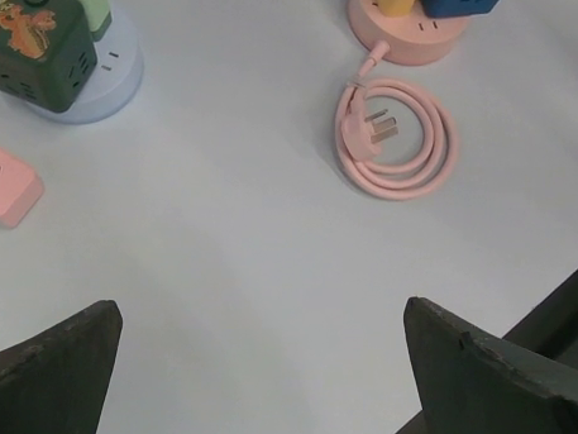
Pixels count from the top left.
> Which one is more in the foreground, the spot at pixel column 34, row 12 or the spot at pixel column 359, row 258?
the spot at pixel column 34, row 12
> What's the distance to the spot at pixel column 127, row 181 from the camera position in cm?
36.9 centimetres
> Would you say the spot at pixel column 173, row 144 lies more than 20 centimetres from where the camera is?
yep
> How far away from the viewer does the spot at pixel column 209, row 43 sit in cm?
42.0 centimetres
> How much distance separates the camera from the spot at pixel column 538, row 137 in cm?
43.4 centimetres
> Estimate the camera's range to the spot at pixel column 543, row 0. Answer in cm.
48.7 centimetres
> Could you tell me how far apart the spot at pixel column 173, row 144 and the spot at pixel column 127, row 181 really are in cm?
4.6 centimetres
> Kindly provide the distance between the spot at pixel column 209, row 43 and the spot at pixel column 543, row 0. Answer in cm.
31.8 centimetres
